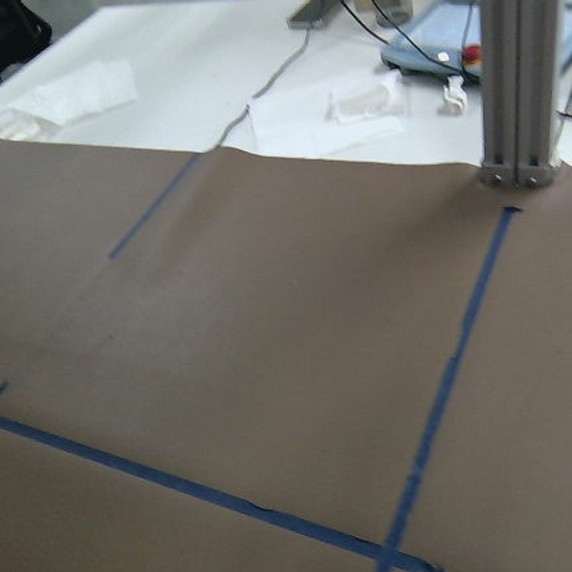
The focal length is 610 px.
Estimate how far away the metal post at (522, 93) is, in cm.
50.1
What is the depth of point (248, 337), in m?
0.548
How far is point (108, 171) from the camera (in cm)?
79.6
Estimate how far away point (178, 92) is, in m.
1.140
